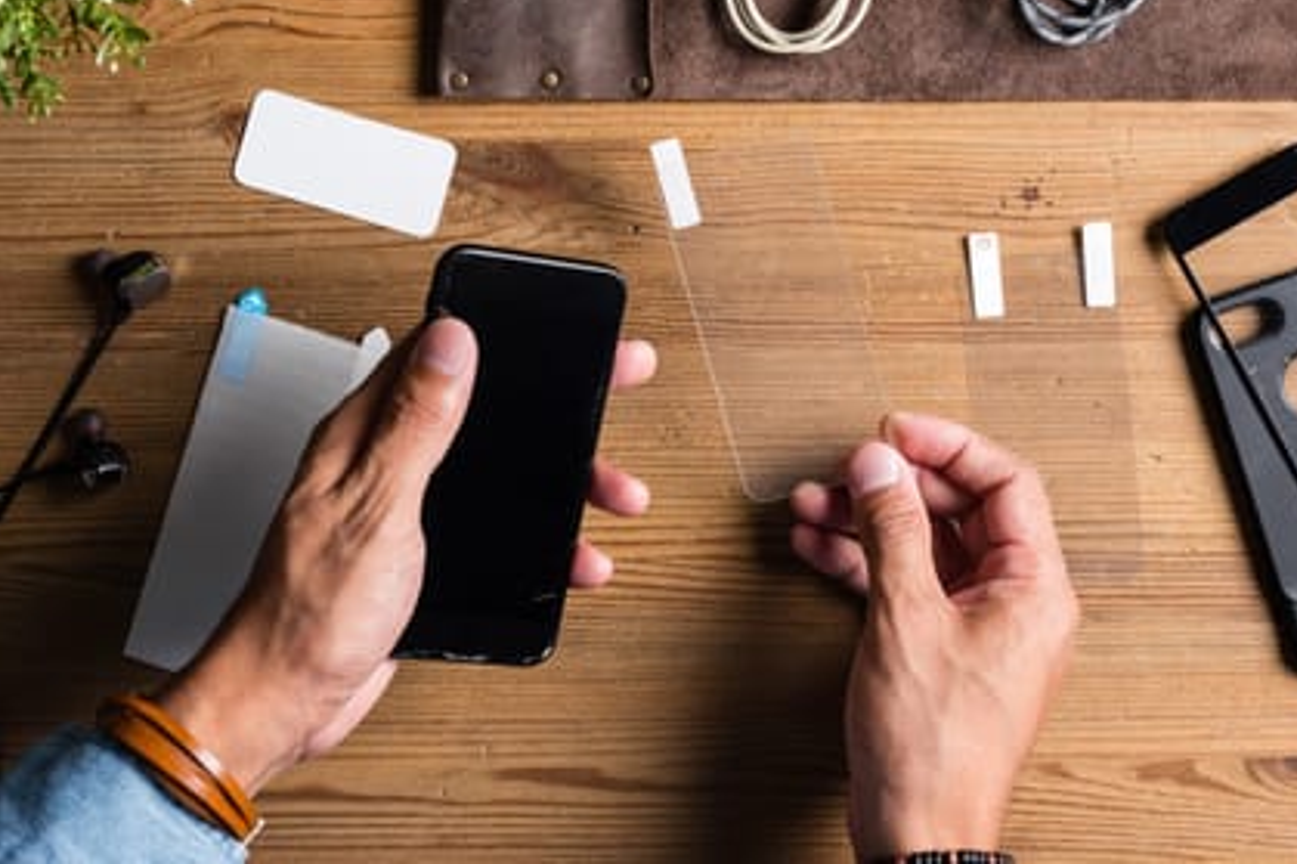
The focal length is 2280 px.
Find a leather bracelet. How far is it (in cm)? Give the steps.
Position in the image: (181, 766)
Endpoints: (106, 701), (258, 834)
Size in pixels = sqrt((258 - 106)**2 + (834 - 701)**2) = 202 px
Real size ~ 6.2 cm
Depth = focal length * real size / size in pixels = 2280 * 6.2 / 202 = 70.0 cm
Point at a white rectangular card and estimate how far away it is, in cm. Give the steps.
Position in the image: (345, 162)
Endpoints: (242, 131), (444, 193)
Size in pixels = sqrt((444 - 242)**2 + (193 - 131)**2) = 211 px
Real size ~ 7.6 cm
Depth = focal length * real size / size in pixels = 2280 * 7.6 / 211 = 82.1 cm
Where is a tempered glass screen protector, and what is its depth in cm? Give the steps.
Position in the image: (772, 311)
Endpoints: (732, 147), (815, 478)
Size in pixels = sqrt((815 - 732)**2 + (478 - 147)**2) = 341 px
Real size ~ 12.4 cm
Depth = focal length * real size / size in pixels = 2280 * 12.4 / 341 = 82.9 cm
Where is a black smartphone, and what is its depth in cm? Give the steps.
Position in the image: (515, 453)
Endpoints: (481, 661), (546, 258)
Size in pixels = sqrt((546 - 481)**2 + (661 - 258)**2) = 408 px
Real size ~ 14.0 cm
Depth = focal length * real size / size in pixels = 2280 * 14.0 / 408 = 78.2 cm
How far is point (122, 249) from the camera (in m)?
0.819
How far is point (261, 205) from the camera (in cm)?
82.1
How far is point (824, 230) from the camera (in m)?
0.827
